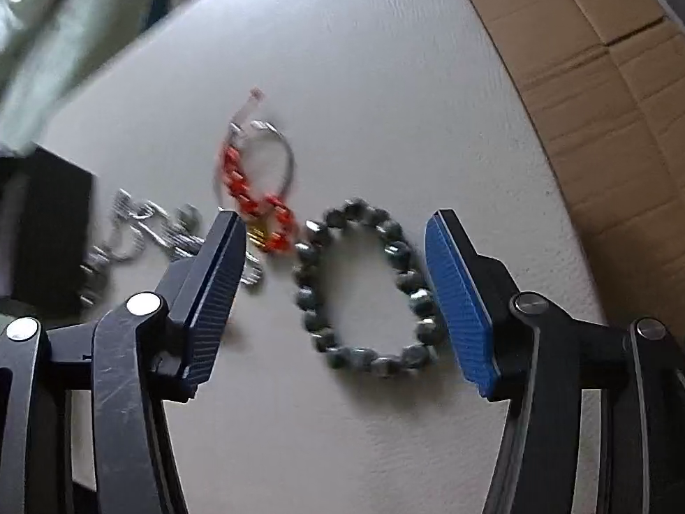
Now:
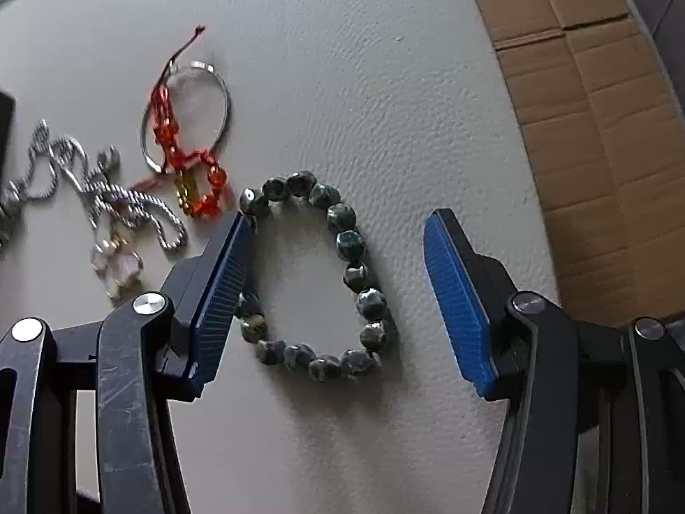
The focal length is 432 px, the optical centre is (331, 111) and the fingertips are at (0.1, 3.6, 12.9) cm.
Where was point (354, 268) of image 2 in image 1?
[404, 273]
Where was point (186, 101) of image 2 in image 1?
[253, 157]
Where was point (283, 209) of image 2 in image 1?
[343, 234]
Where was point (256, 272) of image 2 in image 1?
[324, 290]
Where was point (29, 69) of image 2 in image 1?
[105, 147]
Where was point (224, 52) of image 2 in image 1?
[280, 110]
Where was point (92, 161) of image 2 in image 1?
[173, 219]
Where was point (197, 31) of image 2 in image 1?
[254, 94]
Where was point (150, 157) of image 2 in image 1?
[225, 209]
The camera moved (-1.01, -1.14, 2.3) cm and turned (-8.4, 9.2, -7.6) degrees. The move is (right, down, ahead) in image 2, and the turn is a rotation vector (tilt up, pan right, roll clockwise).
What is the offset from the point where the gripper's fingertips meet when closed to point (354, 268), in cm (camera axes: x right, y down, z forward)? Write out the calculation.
Same point in image 1: (404, 273)
Lens distortion: small
Corrected for the turn = (404, 273) rotated by (8.4, -9.2, 7.6) degrees = (316, 206)
Parallax in y = 206 − 268 = -62 px
Pixels from centre = 206 − 111 = 95 px
Depth = (focal length × move down − pixels from centre × move ahead) / parallax = (432 × (-1.14) − 95 × 2.3) / (-62) = (-492.48 − 218.5) / (-62) = -710.98 / (-62) = 11.5 cm
Right of the camera ≈ 0.6 cm
Down from the camera ≈ 4.4 cm
From the fingertips = (right, down, depth) − fingertips = (0.6, 4.4, 11.5) − (0.1, 3.6, 12.9) = (0.5, 0.8, -1.4) cm
Between the fingers? yes
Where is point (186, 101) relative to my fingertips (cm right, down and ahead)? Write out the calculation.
Same point in image 1: (253, 157)
Lens distortion: small
Corrected for the turn = (253, 157) rotated by (8.4, -9.2, 7.6) degrees = (178, 78)
Parallax in y = 78 − 101 = -23 px
Pixels from centre = 78 − 111 = -33 px
Depth = (focal length × move down − pixels from centre × move ahead) / parallax = (432 × (-1.14) − (-33) × 2.3) / (-23) = (-492.48 − (-75.9)) / (-23) = -416.58 / (-23) = 18.1 cm
Right of the camera ≈ -6.3 cm
Down from the camera ≈ -0.4 cm
From the fingertips = (right, down, depth) − fingertips = (-6.3, -0.4, 18.1) − (0.1, 3.6, 12.9) = (-6.4, -4.0, 5.2) cm
Between the fingers? no
